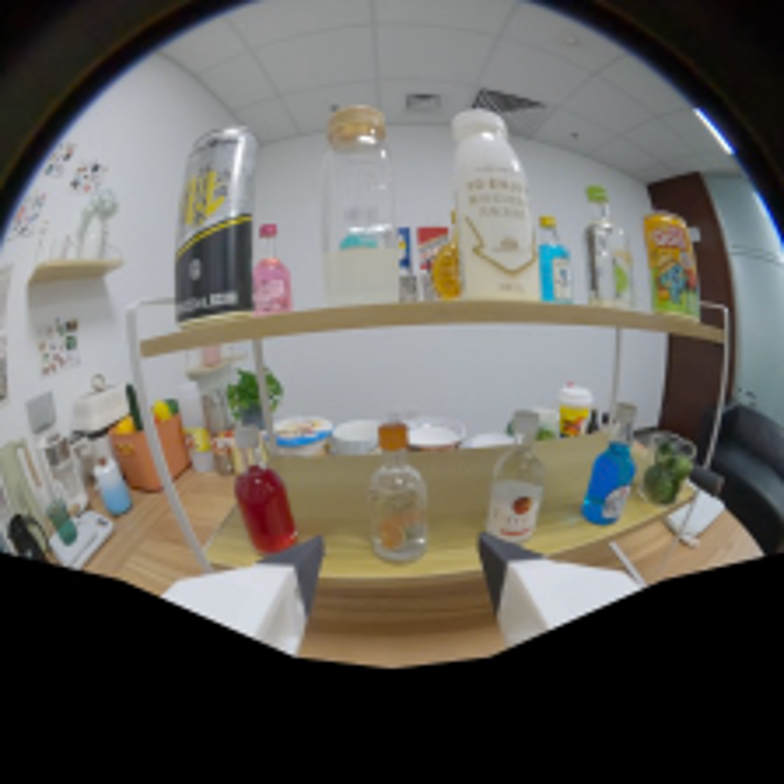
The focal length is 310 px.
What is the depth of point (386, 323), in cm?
13.8
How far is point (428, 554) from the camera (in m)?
0.199
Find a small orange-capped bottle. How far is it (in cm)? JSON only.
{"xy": [397, 495], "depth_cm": 17.8}
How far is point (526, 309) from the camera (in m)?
0.136
